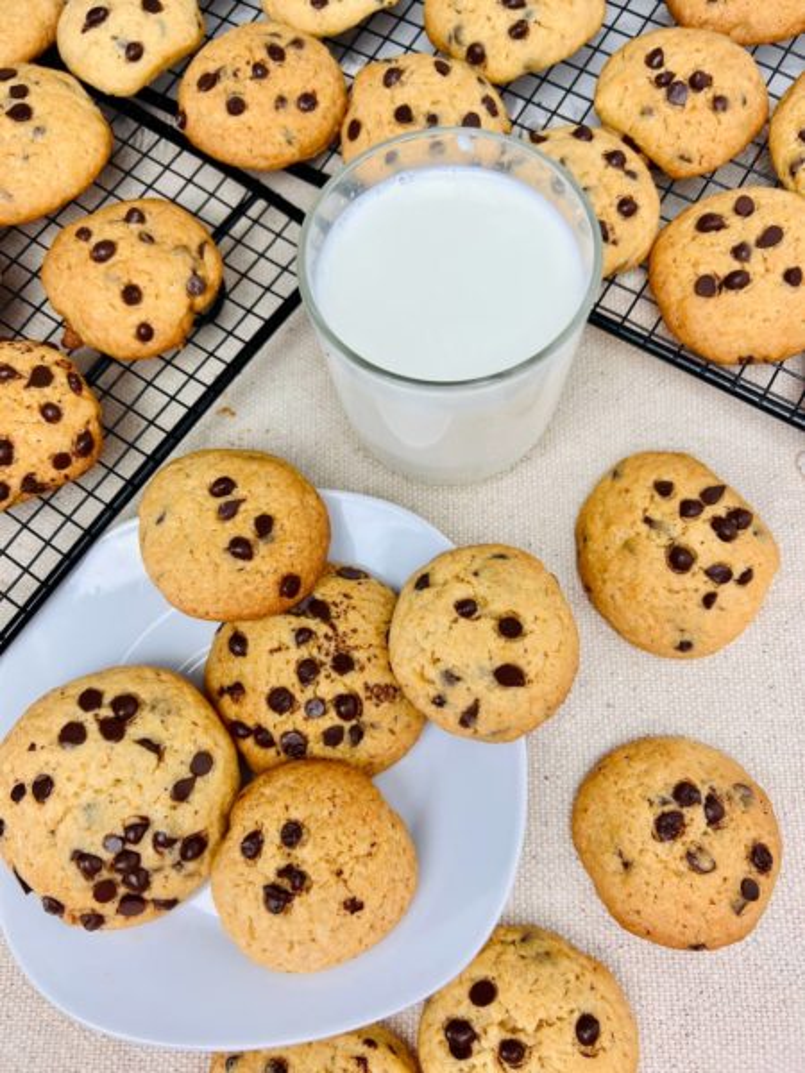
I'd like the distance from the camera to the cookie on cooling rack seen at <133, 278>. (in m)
0.453 metres.
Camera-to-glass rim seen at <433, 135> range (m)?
0.414 metres.
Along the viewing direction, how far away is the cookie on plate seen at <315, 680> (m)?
0.424 metres.
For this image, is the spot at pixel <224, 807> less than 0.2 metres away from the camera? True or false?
False.
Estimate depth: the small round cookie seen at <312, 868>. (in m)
0.405 metres.
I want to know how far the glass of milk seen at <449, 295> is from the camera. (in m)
0.405 metres.
